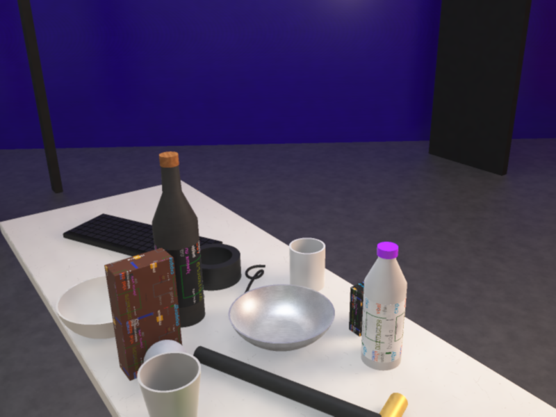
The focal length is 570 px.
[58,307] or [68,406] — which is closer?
[58,307]

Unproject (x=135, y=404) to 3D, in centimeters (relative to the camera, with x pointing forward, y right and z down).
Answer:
(81.7, -20.3, 28.0)

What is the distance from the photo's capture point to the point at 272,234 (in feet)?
9.148

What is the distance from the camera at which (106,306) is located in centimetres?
104.1

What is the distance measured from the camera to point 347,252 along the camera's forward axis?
259.8 cm

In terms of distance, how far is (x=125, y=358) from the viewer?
0.853 m

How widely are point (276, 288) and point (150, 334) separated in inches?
10.15

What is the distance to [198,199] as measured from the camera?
1.546 meters

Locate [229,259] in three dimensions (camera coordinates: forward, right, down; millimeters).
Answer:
(1118, -94, 100)

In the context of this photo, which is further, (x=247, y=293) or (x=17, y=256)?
(x=17, y=256)

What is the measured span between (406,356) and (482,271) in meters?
1.648

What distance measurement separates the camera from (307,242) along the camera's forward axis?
3.674ft

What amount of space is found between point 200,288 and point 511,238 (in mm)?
2115

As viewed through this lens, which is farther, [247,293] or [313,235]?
[313,235]

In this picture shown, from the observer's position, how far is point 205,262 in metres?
1.176

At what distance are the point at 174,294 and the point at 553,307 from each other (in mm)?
1773

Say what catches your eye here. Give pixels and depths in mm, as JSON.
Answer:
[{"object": "bottle", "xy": [180, 240], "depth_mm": 930}, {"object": "mug", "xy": [307, 263], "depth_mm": 1064}]

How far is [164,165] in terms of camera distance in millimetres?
903
